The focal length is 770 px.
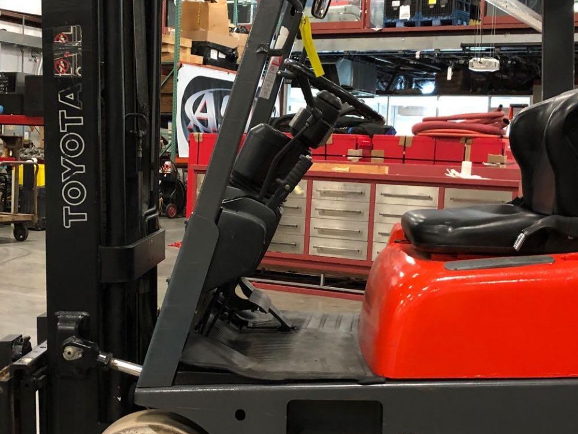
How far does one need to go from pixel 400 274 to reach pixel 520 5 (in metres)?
11.1

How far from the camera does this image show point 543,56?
3183mm

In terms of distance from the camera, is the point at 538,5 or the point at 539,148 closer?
the point at 539,148

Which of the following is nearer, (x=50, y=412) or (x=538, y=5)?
(x=50, y=412)

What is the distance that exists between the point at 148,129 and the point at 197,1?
11.4 metres

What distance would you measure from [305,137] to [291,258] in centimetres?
522

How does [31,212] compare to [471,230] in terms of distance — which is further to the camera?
[31,212]

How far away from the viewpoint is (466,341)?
91.7 inches

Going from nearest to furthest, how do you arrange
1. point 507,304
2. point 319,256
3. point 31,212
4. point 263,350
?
point 507,304 < point 263,350 < point 319,256 < point 31,212

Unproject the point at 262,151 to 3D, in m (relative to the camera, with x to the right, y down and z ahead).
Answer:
(-0.10, -0.25, 2.93)

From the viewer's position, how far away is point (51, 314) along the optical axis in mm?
2707

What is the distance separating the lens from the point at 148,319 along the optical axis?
3.03 meters

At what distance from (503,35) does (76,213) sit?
40.1ft

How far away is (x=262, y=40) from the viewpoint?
7.59ft

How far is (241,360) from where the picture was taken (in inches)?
101

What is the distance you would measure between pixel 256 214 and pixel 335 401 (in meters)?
0.71

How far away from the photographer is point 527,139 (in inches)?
114

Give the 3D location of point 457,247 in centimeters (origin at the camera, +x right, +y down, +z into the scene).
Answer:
(55, 10, 252)

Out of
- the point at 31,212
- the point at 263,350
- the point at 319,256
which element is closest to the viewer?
the point at 263,350

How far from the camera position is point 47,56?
102 inches

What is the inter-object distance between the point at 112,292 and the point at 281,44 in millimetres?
1081

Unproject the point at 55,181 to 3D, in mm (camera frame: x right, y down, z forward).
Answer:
(-811, -122, 2625)

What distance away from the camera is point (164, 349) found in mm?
2439
